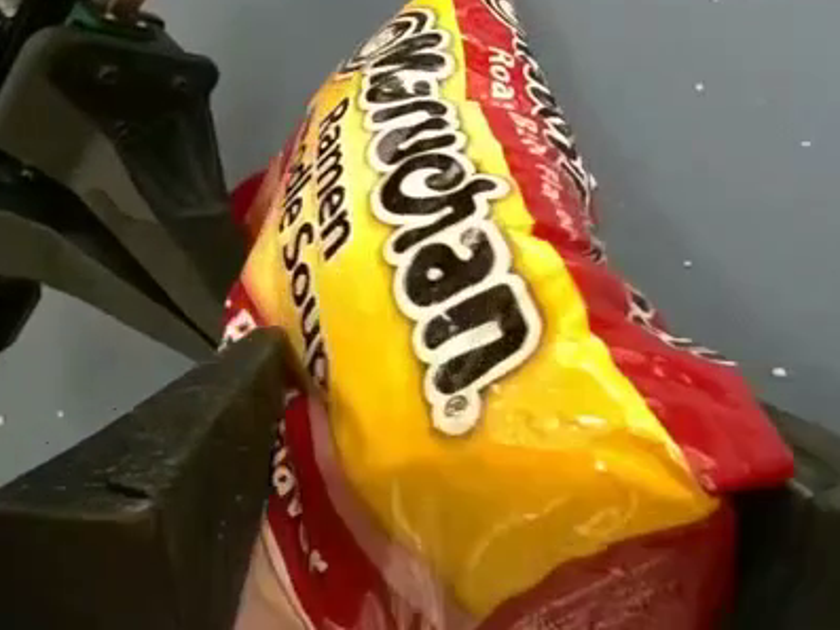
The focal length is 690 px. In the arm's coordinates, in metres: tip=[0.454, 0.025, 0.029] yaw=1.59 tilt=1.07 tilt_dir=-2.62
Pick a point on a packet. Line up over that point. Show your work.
Packet: pixel (451, 356)
Going straight down, the gripper lands at: (448, 361)
Error right in the image ≈ 0.012 m
Error up in the image ≈ -0.006 m
Image right, in the arm's axes = (cos(yaw), sin(yaw)) = (cos(1.59), sin(1.59)) = (-0.019, 1.000)
Image up, in the arm's axes = (-sin(yaw), cos(yaw)) = (-1.000, -0.019)
Move = error right · image right + error up · image up = 0.012 · (-0.019, 1.000) + (-0.006) · (-1.000, -0.019) = (0.006, 0.012) m
Target = tip + move = (0.454, 0.025) + (0.006, 0.012) = (0.460, 0.037) m
Distance to move = √(0.006² + 0.012²) = 0.013 m
Lined up before moving (within 0.02 m)? 0.013 < 0.02, so yes
